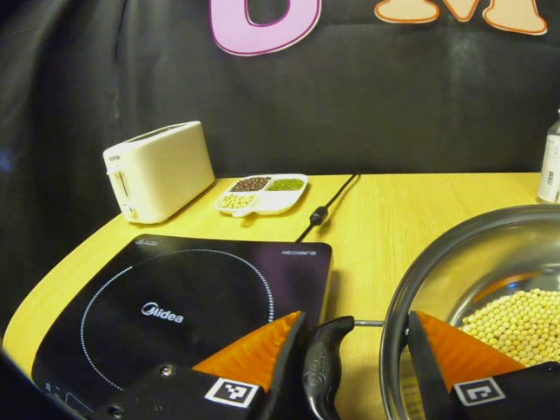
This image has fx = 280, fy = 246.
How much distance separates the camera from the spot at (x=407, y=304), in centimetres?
13.0
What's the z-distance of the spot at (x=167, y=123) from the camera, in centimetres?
66.0
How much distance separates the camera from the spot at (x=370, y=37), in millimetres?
393
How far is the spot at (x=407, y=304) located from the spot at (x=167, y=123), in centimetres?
71.7
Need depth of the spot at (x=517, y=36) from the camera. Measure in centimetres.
25.8
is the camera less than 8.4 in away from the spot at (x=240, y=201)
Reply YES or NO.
NO
